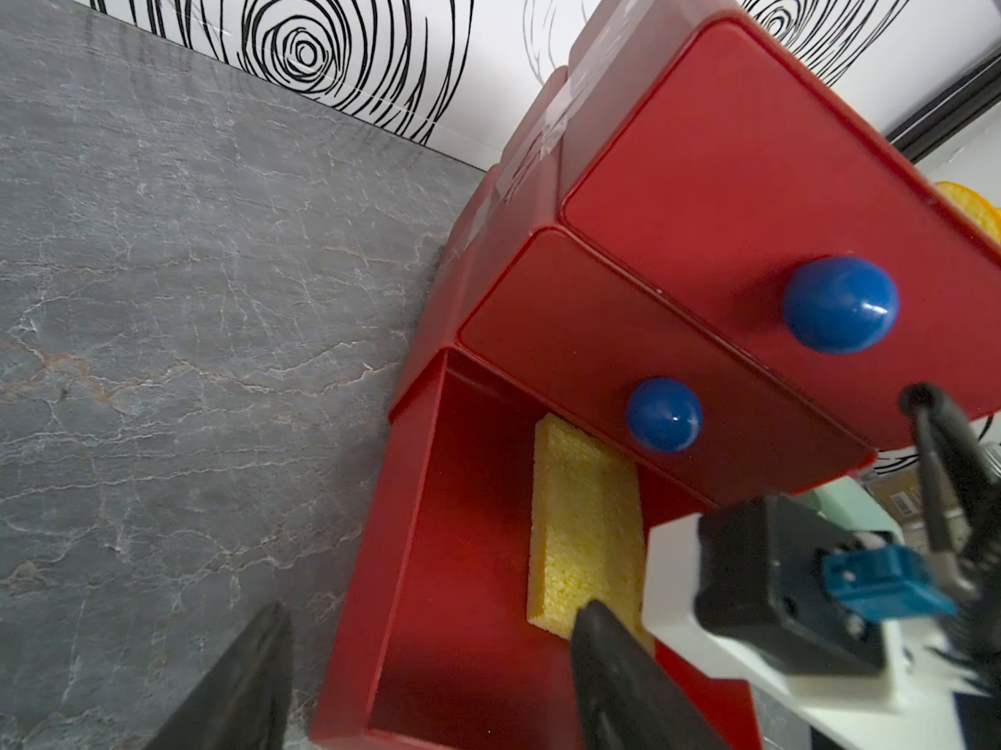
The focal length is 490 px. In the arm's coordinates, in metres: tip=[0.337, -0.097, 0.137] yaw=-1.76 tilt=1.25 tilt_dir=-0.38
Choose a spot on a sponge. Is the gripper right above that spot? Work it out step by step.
Sponge: pixel (588, 523)
Where the gripper would land: (248, 710)
Offset right in the picture ~ 0.172 m
Offset up in the picture ~ 0.093 m
Picture right, in the arm's axes = (cos(yaw), sin(yaw)) = (cos(-1.76), sin(-1.76)) = (-0.188, -0.982)
Picture up, in the arm's axes = (-sin(yaw), cos(yaw)) = (0.982, -0.188)
Move = offset right * picture right + offset up * picture up = 0.172 * (-0.188, -0.982) + 0.093 * (0.982, -0.188) = (0.059, -0.186) m
Target = tip + move = (0.337, -0.097) + (0.059, -0.186) = (0.396, -0.283) m
Length of the move = sqrt(0.059**2 + (-0.186)**2) = 0.195 m
Lined up (within 0.02 m)? 0.195 >= 0.02, so no
